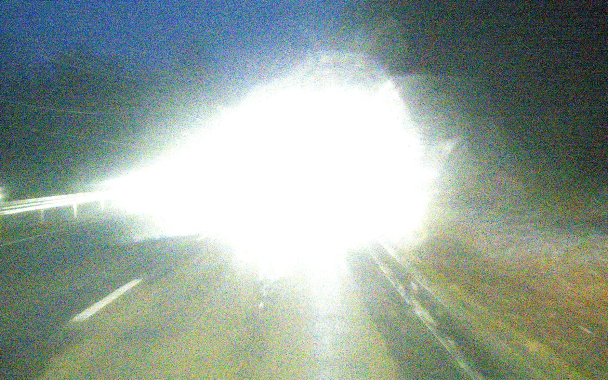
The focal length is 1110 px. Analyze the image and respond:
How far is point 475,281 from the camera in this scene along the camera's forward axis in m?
14.1

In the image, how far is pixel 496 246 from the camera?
18410 millimetres

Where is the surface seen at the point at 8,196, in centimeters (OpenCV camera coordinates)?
(-651, 15, 2454)

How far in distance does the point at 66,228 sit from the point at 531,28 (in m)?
16.1

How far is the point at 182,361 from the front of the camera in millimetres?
8928

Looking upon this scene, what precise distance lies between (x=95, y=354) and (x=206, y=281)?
19.3ft

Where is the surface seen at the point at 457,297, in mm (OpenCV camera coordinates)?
(1746, 1215, 12670)

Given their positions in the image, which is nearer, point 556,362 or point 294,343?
point 556,362

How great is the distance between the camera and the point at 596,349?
865 cm

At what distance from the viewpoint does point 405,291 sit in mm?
14301

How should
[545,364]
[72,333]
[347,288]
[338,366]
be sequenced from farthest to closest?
[347,288] > [72,333] > [338,366] > [545,364]

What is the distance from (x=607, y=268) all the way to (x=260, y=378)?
5291 millimetres

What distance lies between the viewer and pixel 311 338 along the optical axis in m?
10.2

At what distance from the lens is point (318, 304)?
1277 cm

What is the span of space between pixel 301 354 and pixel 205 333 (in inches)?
56.0

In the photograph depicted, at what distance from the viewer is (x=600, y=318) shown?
33.5ft

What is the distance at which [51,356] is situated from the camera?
30.0 feet

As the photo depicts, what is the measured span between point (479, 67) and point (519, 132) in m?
6.51

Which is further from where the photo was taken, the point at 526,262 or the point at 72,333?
the point at 526,262

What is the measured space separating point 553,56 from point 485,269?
50.5ft

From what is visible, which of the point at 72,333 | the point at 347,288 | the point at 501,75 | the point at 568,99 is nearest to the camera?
the point at 72,333

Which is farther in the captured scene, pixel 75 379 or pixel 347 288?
pixel 347 288

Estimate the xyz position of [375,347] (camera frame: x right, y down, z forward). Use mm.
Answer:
(629, 1376, 9766)
